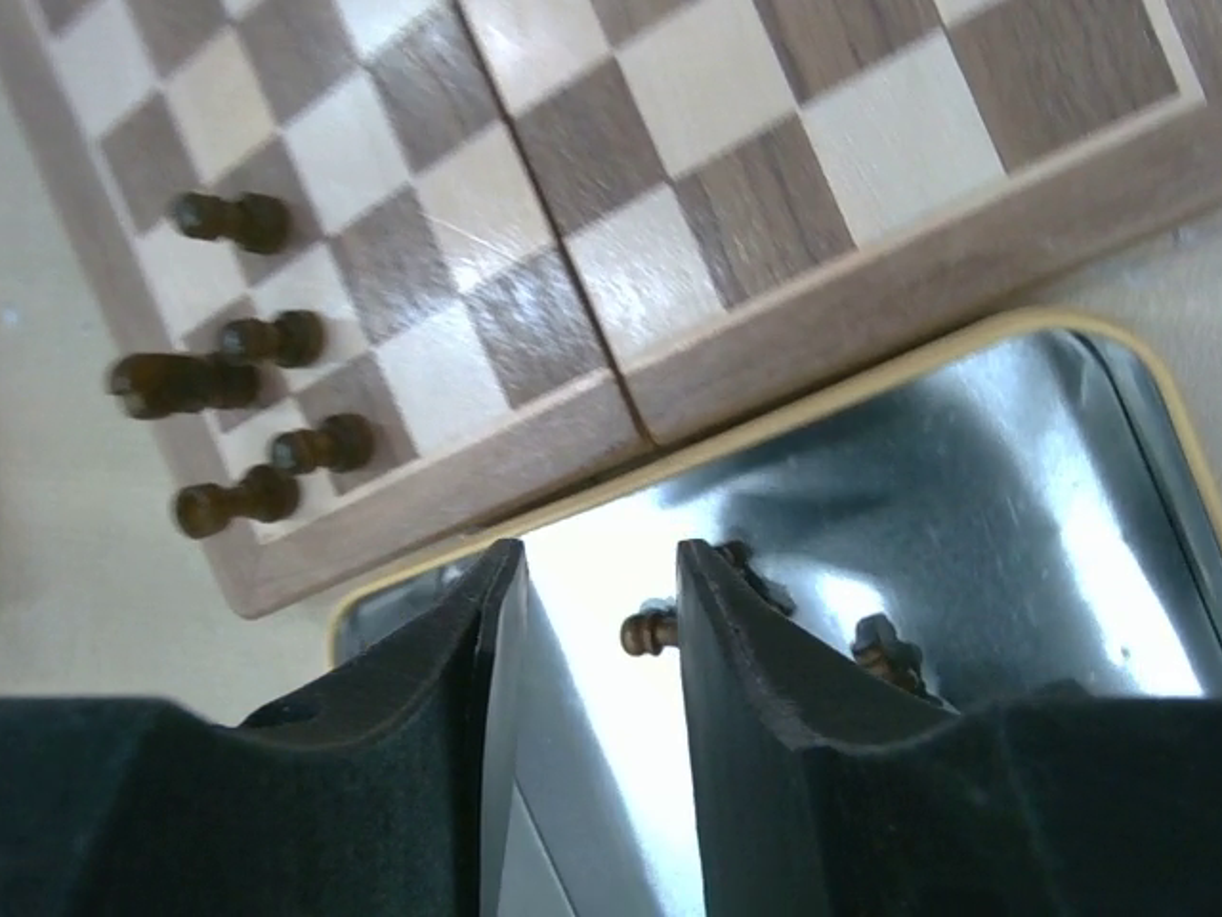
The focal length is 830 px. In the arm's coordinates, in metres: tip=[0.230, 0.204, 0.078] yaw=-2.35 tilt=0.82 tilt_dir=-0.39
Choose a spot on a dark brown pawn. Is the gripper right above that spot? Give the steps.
Dark brown pawn: pixel (264, 497)
Where the gripper would land: (703, 494)
Offset right in the picture ≈ -0.110 m
Offset up in the picture ≈ -0.002 m
Picture right, in the arm's axes = (cos(yaw), sin(yaw)) = (cos(-2.35), sin(-2.35)) = (-0.703, -0.711)
Picture up, in the arm's axes = (-sin(yaw), cos(yaw)) = (0.711, -0.703)
Move = offset right * picture right + offset up * picture up = -0.110 * (-0.703, -0.711) + (-0.002) * (0.711, -0.703) = (0.076, 0.080) m
Goal = tip + move = (0.230, 0.204) + (0.076, 0.080) = (0.306, 0.284) m
Length of the move = sqrt(0.076^2 + 0.080^2) = 0.110 m
Lined up (within 0.02 m)? 0.110 >= 0.02, so no
